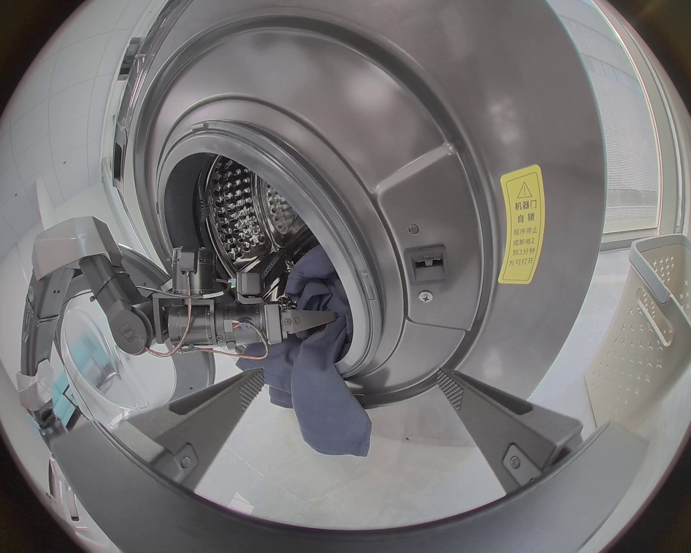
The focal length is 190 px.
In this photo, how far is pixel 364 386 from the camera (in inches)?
8.64

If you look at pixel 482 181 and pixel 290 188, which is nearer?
pixel 482 181

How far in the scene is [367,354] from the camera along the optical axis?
16.3cm

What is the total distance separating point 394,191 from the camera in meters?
0.084

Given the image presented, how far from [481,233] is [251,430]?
772mm

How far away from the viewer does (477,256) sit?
3.17 inches

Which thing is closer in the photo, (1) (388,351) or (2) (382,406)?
(1) (388,351)

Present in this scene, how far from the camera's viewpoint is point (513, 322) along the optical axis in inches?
3.43

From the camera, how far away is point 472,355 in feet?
0.376

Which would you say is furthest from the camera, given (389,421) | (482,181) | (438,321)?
(389,421)

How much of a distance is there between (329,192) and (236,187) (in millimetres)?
450

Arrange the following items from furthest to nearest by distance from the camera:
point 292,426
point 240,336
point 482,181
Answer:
point 292,426, point 240,336, point 482,181

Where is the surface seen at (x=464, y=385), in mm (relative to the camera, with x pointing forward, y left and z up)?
(69, -54, -50)

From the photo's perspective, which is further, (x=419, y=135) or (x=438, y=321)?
(x=438, y=321)

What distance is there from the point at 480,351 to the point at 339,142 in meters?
0.156

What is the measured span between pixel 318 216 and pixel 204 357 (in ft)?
1.242

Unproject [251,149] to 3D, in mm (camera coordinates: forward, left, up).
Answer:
(90, 56, 75)

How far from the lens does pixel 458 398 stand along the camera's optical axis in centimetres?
7.3

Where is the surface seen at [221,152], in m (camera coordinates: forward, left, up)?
(0.096, 0.084, 0.083)

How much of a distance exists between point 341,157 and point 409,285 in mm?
81

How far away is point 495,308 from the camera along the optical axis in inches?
3.47

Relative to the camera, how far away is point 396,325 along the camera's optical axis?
0.133 meters

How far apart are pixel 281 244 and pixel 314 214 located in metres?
0.474
